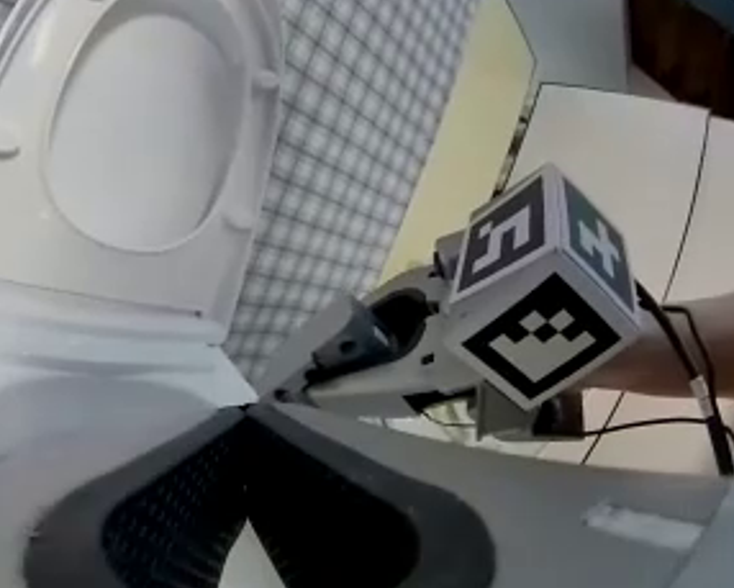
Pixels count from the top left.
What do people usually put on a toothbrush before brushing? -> Toothpaste
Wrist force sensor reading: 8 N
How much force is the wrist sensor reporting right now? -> 8 N
When you look at this picture and think about how far things are from the camera, which would you say is nearer, the spot at pixel <232, 283> or the spot at pixel <375, 109>? -> the spot at pixel <232, 283>
Would you say the spot at pixel <494, 163> or the lid located at <145, 96> is farther from the camera? -> the spot at pixel <494, 163>
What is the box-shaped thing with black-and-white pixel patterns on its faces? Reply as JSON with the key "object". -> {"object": "marker cube"}
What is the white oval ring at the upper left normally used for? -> Sitting on a toilet
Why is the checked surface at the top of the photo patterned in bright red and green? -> It isn't red and green; the checked pattern is grey and white.
